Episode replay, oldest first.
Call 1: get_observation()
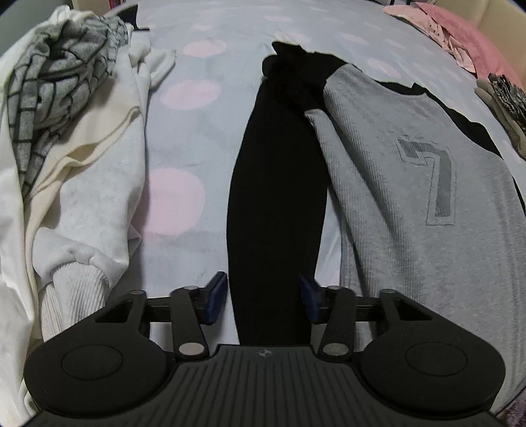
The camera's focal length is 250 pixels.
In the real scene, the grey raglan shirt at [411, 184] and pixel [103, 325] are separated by 10.1in, point to point.
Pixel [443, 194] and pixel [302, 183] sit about 6.3in from each other.
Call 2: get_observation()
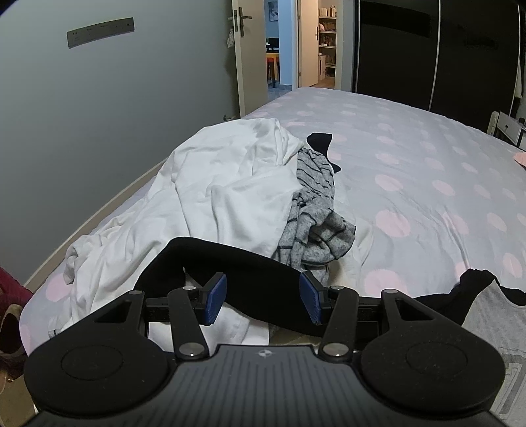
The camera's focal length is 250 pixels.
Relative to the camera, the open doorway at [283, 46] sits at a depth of 106.4in.
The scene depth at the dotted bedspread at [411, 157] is 24.5in.
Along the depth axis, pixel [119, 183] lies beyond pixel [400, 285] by 32.1in.
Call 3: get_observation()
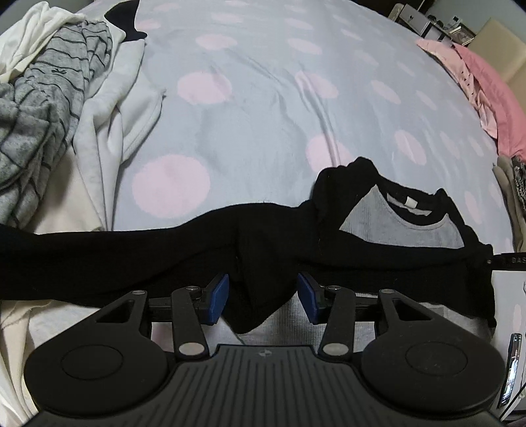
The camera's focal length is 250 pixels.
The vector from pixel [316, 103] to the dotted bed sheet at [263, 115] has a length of 3.5in.
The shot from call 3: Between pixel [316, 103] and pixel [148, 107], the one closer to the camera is pixel [148, 107].
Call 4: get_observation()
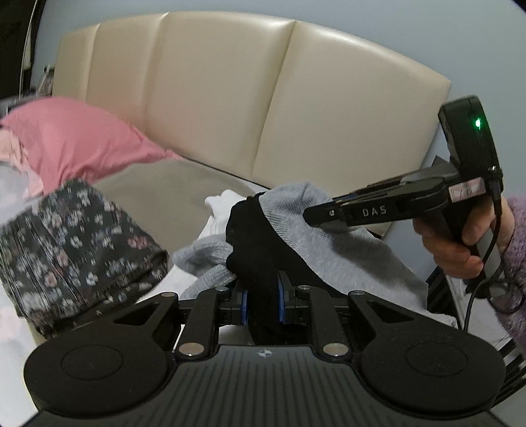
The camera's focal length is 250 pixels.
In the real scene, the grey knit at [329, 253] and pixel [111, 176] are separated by 17.4in, point to point.
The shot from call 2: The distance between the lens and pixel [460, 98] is 57.0in.
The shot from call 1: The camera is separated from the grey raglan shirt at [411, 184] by 8.3in.
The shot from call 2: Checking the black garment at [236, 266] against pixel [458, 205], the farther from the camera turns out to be pixel [458, 205].
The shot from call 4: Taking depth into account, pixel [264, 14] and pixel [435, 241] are 31.8in apart.
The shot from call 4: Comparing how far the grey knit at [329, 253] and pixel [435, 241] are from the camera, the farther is the grey knit at [329, 253].
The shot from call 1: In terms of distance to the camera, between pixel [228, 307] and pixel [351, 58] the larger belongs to pixel [351, 58].
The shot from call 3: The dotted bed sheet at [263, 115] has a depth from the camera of 10.7in.
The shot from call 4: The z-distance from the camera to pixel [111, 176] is 16.7in.
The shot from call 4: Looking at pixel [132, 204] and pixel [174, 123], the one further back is pixel [174, 123].
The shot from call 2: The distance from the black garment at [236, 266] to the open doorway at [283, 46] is 136.7in.
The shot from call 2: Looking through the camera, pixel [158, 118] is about 48.0in away.
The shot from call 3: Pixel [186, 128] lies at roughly 9.4in from the camera.
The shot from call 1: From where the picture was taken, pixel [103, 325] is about 2.4in away.
